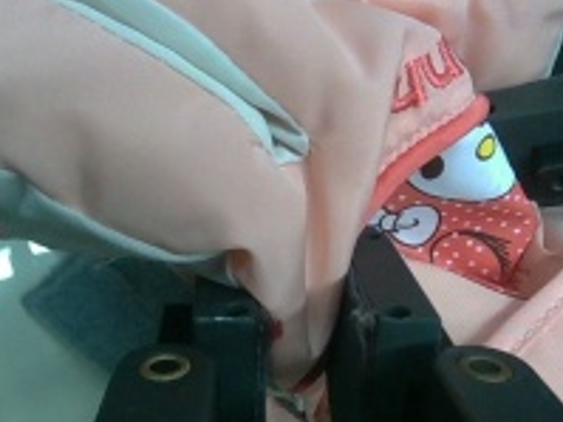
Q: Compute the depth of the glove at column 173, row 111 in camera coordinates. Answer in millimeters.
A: roughly 76 mm
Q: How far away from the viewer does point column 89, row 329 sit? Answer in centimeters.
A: roughly 21.6 cm
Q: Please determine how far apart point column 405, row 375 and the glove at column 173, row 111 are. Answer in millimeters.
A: roughly 44 mm
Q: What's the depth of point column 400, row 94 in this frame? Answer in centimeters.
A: roughly 9.0 cm
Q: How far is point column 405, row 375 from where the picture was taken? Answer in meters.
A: roughly 0.077 m
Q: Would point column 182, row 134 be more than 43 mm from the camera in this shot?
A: yes
